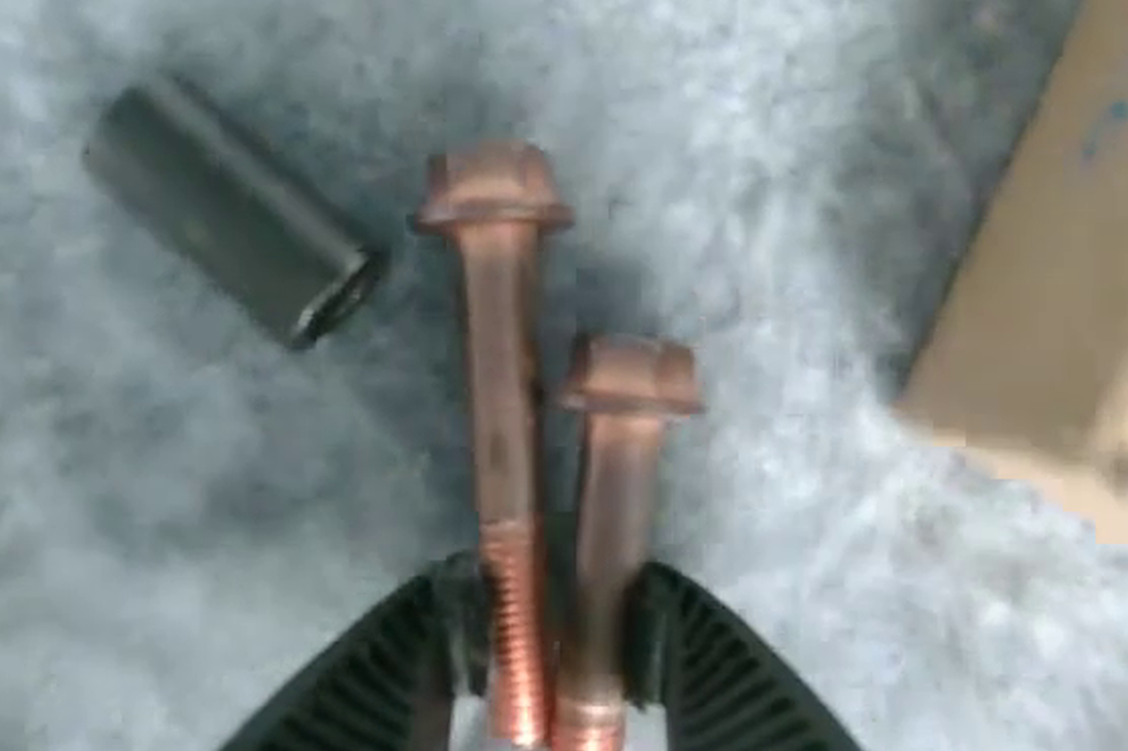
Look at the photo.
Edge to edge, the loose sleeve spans 1.7 cm.
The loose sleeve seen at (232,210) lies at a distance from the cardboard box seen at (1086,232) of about 9.7 cm.
